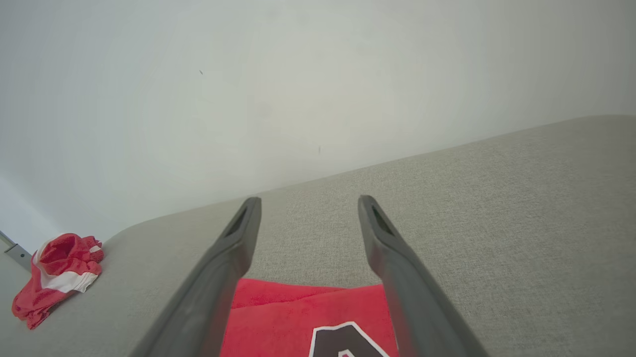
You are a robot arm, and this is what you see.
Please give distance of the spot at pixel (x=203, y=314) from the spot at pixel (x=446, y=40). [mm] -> Roughly 541 mm
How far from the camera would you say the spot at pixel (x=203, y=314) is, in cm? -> Roughly 6.0 cm
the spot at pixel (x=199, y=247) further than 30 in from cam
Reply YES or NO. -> NO
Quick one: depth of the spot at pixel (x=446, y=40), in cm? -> Roughly 42.3 cm
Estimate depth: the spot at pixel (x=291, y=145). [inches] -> Roughly 22.6 in
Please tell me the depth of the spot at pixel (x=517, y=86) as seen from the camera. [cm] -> Roughly 44.0 cm
